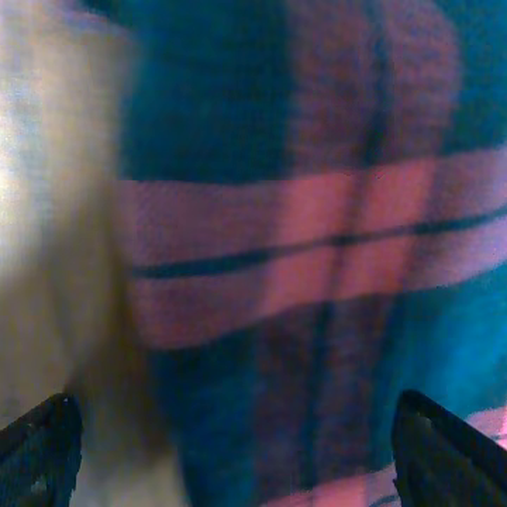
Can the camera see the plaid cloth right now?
yes
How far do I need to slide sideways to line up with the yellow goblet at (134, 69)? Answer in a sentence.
This image doesn't seem to have a yellow goblet in it.
